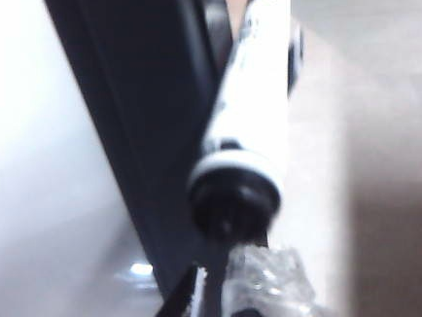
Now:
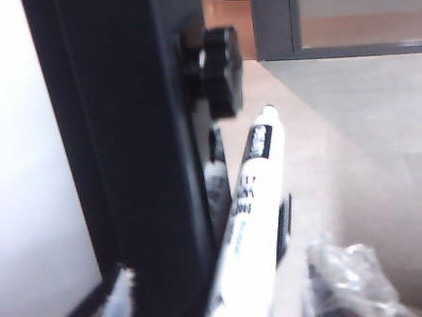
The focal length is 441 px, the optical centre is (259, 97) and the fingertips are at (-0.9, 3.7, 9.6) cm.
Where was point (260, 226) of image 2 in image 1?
[268, 48]
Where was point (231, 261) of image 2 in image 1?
[235, 74]
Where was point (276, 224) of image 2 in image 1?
[286, 60]
